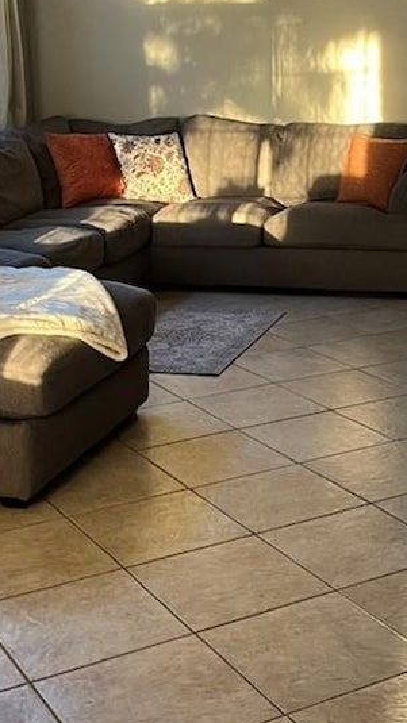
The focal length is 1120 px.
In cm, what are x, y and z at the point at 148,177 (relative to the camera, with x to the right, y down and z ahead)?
(-32, -105, 639)

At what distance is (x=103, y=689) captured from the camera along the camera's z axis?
2.44m

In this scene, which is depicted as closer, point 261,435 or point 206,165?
point 261,435

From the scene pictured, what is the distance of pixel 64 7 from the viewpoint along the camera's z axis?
6923 mm

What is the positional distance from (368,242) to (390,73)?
1.28m

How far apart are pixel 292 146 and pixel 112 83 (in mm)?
1333

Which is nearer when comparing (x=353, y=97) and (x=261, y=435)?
(x=261, y=435)

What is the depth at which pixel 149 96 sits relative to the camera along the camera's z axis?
6.88 meters

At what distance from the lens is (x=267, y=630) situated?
2643 mm

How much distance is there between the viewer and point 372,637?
8.54 feet

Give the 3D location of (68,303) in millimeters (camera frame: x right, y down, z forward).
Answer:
(-422, -184, 3548)

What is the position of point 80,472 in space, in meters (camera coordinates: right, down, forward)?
(-0.39, 0.35, 3.60)

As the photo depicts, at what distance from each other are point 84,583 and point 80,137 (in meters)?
4.00

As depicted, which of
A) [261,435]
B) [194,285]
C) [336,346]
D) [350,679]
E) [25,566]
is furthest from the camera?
[194,285]

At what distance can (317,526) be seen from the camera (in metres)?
3.17

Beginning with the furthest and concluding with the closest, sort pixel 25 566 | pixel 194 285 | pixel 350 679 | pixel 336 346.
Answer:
pixel 194 285 > pixel 336 346 > pixel 25 566 > pixel 350 679

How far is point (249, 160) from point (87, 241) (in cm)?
150

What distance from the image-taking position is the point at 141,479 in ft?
11.6

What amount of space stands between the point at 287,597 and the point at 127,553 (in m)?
0.49

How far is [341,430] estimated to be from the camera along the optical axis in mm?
3912

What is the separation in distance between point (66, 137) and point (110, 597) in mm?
4081

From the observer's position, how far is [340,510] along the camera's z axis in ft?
10.7

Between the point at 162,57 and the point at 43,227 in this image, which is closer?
the point at 43,227
